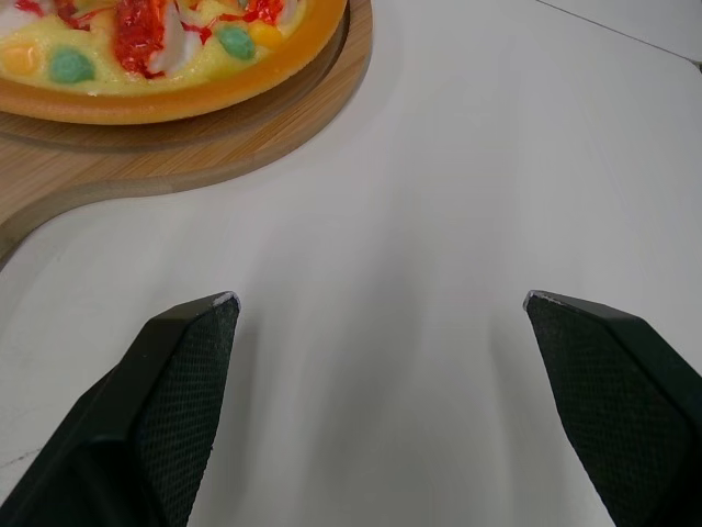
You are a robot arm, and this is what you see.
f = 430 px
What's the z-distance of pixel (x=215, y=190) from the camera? 0.146 meters
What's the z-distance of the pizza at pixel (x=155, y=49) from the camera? 0.123 meters
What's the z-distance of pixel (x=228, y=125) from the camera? 0.146 meters
